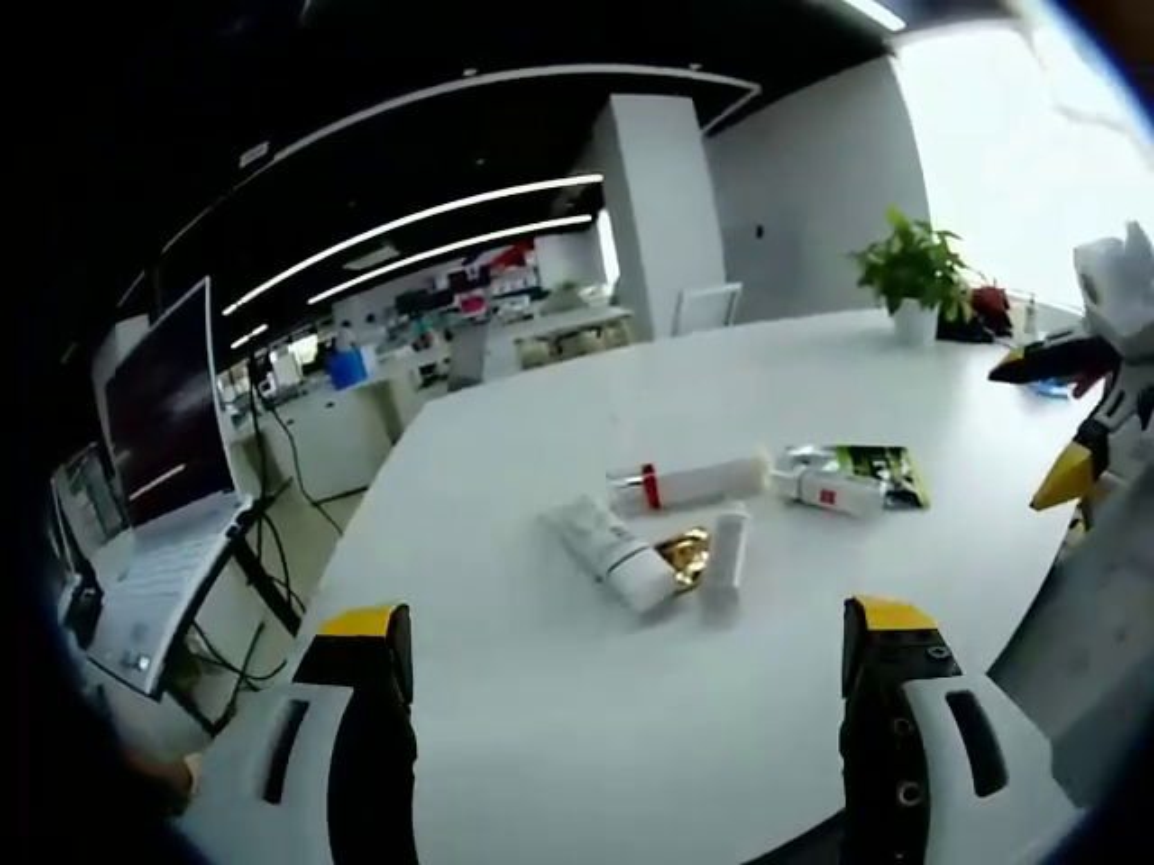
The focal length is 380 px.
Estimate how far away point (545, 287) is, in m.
5.001
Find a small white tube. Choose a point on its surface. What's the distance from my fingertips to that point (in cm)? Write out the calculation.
Where the fingertips would meet: at (608, 591), depth ≈ 12.4 cm
Small white tube: at (619, 559), depth ≈ 27.4 cm
Ahead = object depth − fingertip depth = 27.4 − 12.4 = 15.0 cm
Right of the fingertips ≈ 0.5 cm
Down from the fingertips ≈ 3.5 cm
Straight-line distance = √(ahead² + right² + down²) = √(15.0² + 0.5² + 3.5²) = 15.4 cm
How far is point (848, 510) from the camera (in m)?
0.298
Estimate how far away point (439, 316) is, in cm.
445.9
